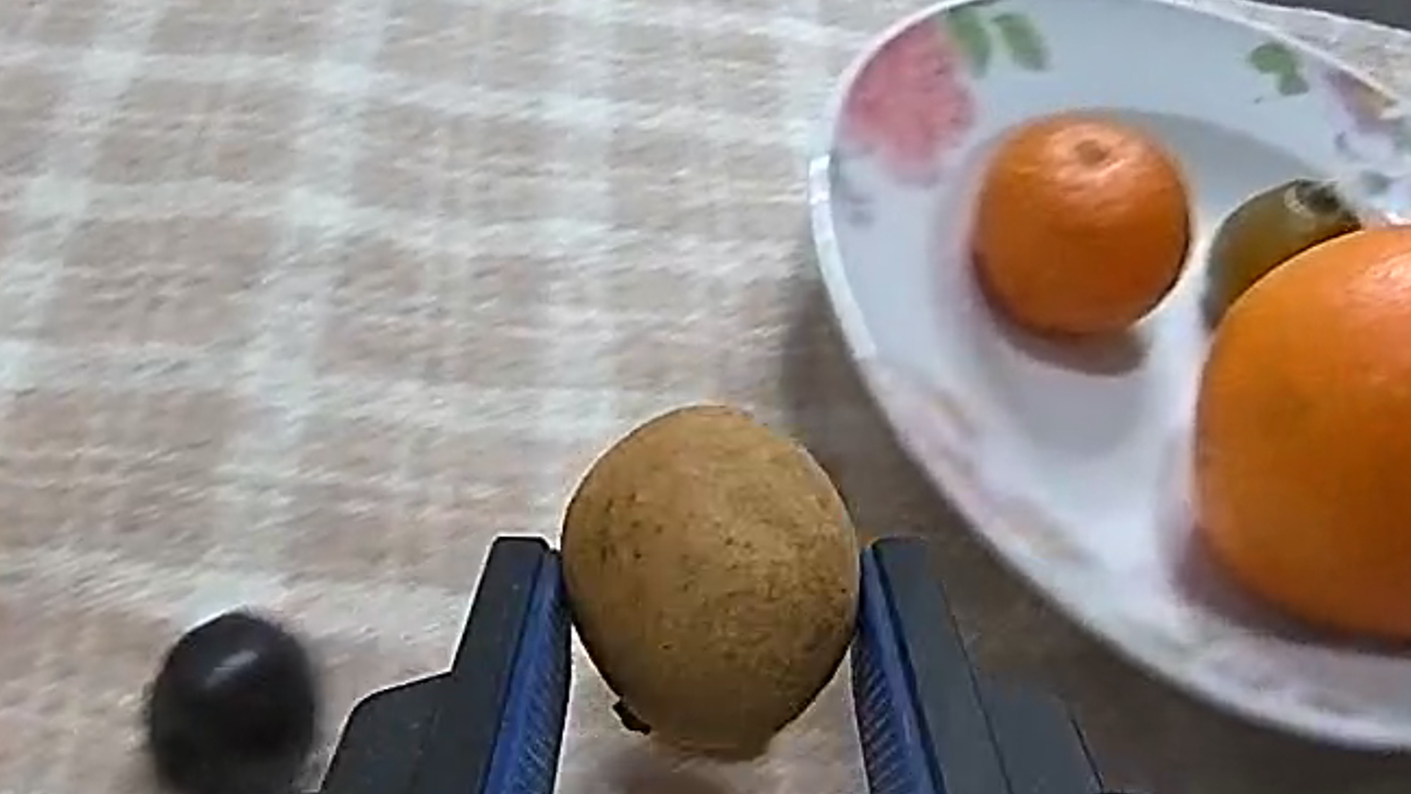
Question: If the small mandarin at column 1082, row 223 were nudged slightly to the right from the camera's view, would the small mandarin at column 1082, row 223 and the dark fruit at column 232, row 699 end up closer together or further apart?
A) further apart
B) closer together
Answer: A)

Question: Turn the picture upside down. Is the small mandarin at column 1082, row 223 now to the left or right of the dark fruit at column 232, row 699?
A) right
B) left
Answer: B)

